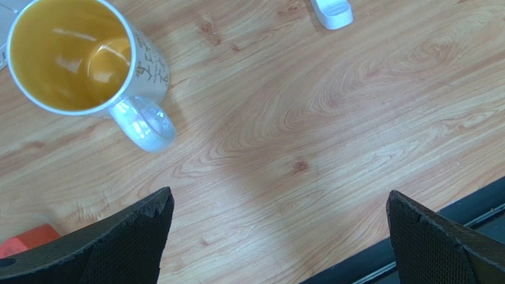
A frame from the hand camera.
Are my finger tips less than 100 mm off from the mug? True or false?
=> False
